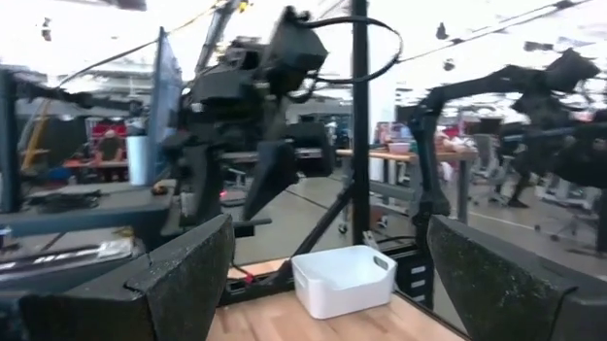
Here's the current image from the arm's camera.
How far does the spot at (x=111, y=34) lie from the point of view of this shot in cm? 444
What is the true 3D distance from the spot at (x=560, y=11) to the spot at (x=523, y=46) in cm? 55
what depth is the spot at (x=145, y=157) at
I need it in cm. 128
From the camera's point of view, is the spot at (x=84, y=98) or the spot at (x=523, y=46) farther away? spot at (x=523, y=46)
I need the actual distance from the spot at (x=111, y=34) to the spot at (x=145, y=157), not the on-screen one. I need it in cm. 422
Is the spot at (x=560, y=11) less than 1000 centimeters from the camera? yes
